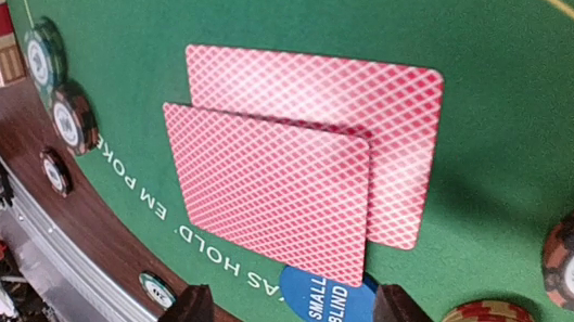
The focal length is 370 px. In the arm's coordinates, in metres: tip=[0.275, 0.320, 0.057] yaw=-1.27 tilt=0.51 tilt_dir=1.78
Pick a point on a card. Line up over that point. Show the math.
Card: pixel (280, 190)
Spot straight below the gripper: (341, 236)
Offset right in the image ≈ -0.023 m
Offset up in the image ≈ 0.013 m
Image right, in the arm's axes = (cos(yaw), sin(yaw)) = (cos(-1.27), sin(-1.27)) = (0.296, -0.955)
Image up, in the arm's axes = (-sin(yaw), cos(yaw)) = (0.955, 0.296)
Move = offset right · image right + offset up · image up = -0.023 · (0.296, -0.955) + 0.013 · (0.955, 0.296) = (0.006, 0.026) m
New position = tip + move = (0.275, 0.320) + (0.006, 0.026) = (0.281, 0.346) m
Distance to move = √(0.006² + 0.026²) = 0.027 m
Lined up to begin with (within 0.02 m)? 0.027 ≥ 0.02, so no
